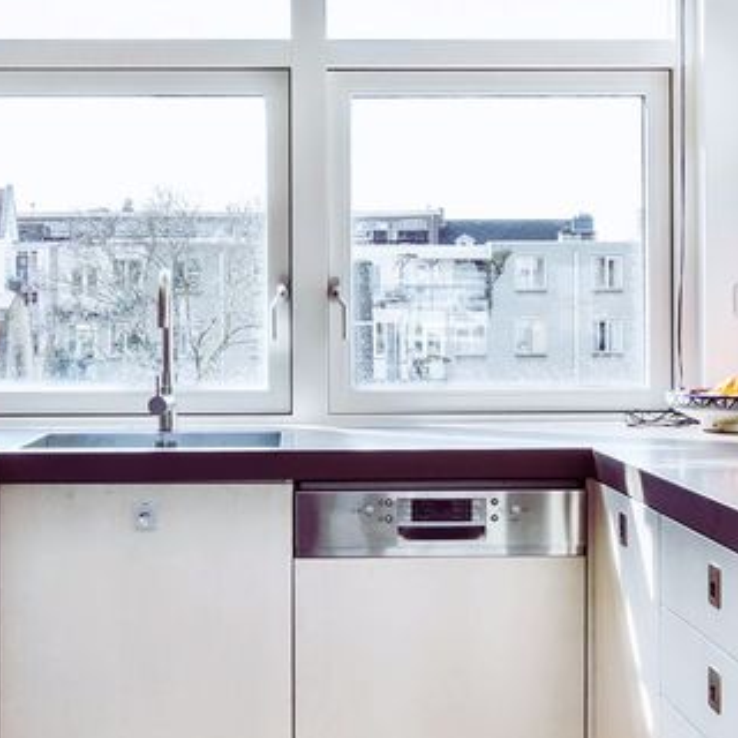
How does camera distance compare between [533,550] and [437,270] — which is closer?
[533,550]

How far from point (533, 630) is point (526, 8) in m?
1.62

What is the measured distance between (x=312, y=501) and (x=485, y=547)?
0.37 m

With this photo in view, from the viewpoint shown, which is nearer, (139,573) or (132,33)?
(139,573)

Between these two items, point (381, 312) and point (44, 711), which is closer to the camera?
point (44, 711)

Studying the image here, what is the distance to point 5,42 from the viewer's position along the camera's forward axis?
3.07 metres

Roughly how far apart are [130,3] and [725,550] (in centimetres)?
212

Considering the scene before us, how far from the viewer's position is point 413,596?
2.50 m

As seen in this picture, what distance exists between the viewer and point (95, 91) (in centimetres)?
312

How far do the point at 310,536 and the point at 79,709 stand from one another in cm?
58

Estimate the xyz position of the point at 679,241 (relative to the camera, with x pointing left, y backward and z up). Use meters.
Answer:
(-0.81, -3.22, 0.34)

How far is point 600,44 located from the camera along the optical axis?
3169 millimetres

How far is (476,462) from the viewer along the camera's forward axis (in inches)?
97.4

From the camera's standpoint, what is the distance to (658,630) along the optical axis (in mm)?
2118

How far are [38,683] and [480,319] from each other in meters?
1.43

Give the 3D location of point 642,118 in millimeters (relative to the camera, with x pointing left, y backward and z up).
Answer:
(-721, -3232, 661)

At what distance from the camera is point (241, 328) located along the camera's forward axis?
317 centimetres

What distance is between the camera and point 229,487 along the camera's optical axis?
8.13 feet

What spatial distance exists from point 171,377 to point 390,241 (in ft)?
2.22

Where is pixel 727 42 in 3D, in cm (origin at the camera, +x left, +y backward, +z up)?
(-92, -313, 83)

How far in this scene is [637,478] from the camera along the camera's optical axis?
214cm
